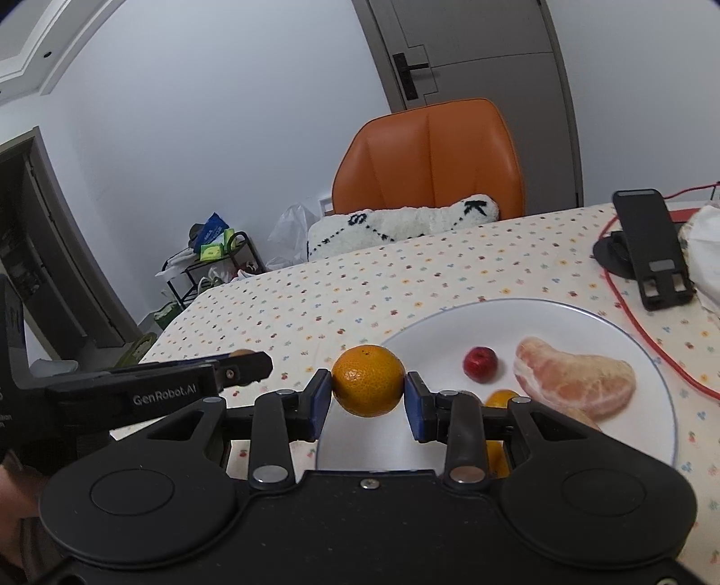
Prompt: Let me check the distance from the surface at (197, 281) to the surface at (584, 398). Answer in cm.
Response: 232.0 cm.

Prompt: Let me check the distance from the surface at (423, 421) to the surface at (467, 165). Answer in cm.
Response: 65.9 cm.

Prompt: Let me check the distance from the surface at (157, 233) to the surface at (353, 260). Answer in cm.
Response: 215.8 cm.

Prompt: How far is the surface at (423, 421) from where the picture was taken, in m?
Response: 0.100 m.

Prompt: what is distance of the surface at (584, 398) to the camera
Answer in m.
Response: 0.155 m.

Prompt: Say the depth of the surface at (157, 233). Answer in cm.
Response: 199.2 cm.

